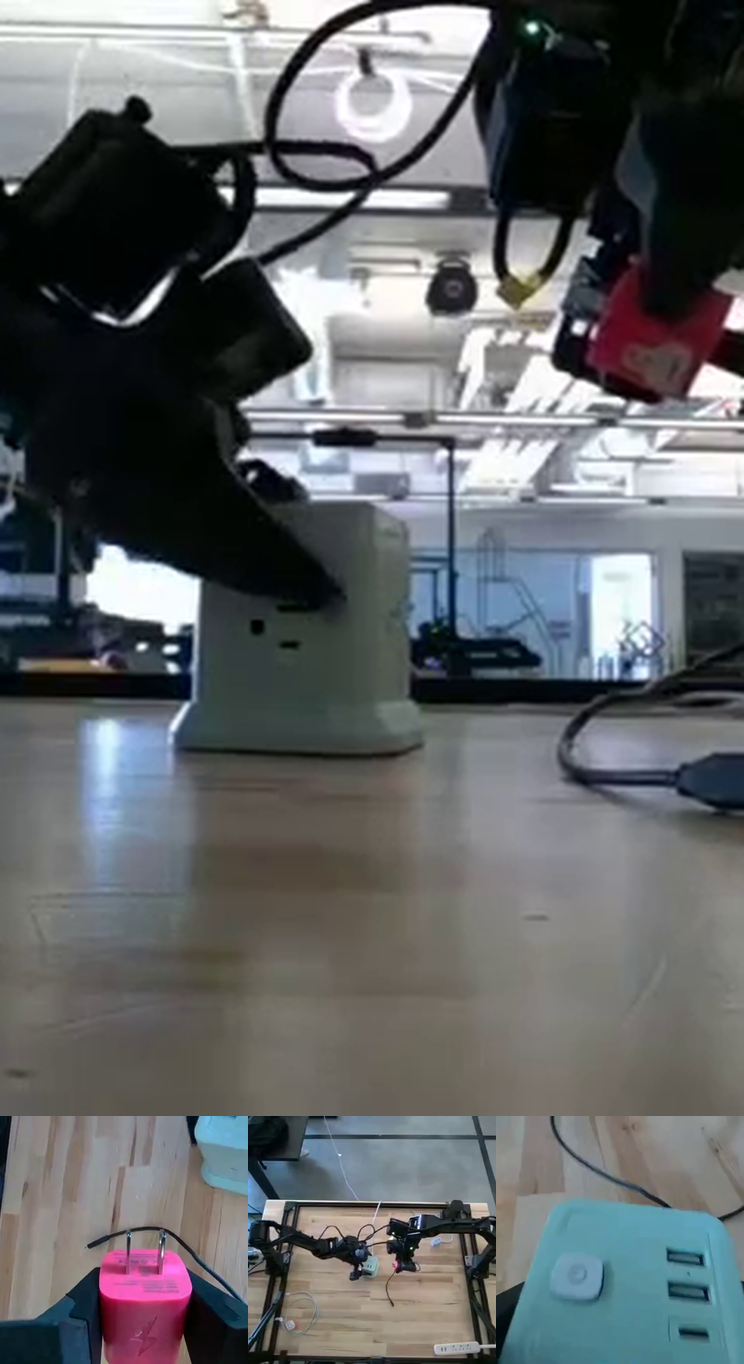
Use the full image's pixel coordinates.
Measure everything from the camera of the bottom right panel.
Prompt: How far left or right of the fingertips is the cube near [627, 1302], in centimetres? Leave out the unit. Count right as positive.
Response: -0.5

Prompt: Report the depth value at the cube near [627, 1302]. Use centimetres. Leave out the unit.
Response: 6.2

